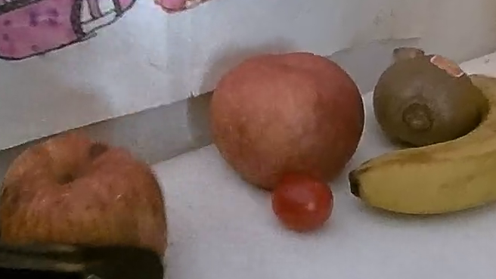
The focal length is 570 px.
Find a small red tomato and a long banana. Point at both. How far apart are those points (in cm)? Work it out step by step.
Small red tomato: at (302, 201), depth ≈ 23.3 cm
Long banana: at (488, 164), depth ≈ 23.6 cm
Difference in the image plane ≈ 8.4 cm
Depth difference = 23.6 - 23.3 = 0.3 cm
Total distance = √(difference in the image plane² + depth difference²) = √(8.4² + 0.3²) = 8.4 cm
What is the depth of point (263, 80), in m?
0.243
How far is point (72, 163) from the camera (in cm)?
19.5
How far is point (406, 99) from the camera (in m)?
0.274
